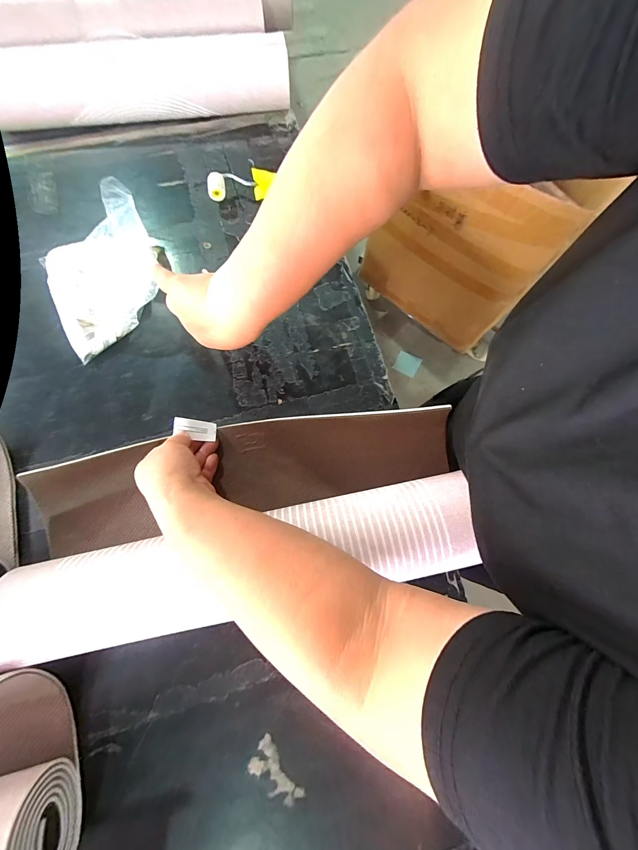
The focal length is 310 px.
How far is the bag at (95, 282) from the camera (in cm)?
43.0
